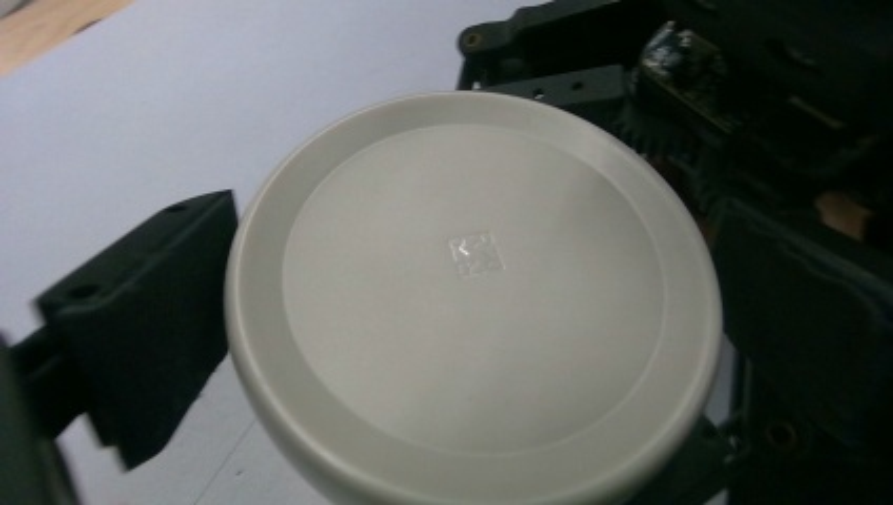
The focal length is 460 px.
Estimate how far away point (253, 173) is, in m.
0.281
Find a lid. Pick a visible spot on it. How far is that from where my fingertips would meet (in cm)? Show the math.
Where the fingertips would meet: at (466, 232), depth ≈ 10.8 cm
Lid: at (472, 299), depth ≈ 7.4 cm
Ahead = object depth - fingertip depth = 7.4 - 10.8 = -3.4 cm
Right of the fingertips ≈ -0.1 cm
Down from the fingertips ≈ 1.2 cm
Straight-line distance = √(ahead² + right² + down²) = √((-3.4)² + (-0.1)² + 1.2²) = 3.6 cm
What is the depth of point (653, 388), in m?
0.067
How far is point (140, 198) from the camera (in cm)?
26.8
